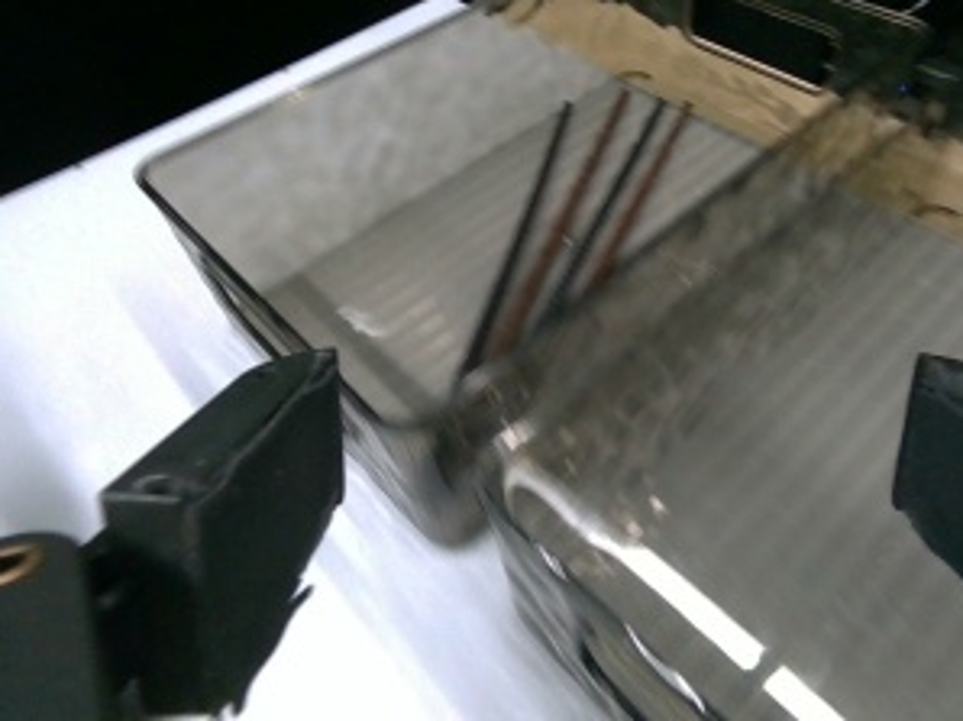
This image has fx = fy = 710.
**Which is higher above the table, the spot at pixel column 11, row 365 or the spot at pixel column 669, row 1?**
spot at pixel column 669, row 1

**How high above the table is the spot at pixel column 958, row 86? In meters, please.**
0.061

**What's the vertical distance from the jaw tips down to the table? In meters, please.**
0.124

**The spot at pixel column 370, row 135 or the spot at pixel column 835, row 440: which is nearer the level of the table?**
spot at pixel column 835, row 440

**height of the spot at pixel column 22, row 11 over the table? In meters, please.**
0.032

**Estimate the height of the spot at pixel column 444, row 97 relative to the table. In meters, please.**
0.041

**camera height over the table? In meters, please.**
0.215

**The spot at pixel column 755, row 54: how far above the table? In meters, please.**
0.026

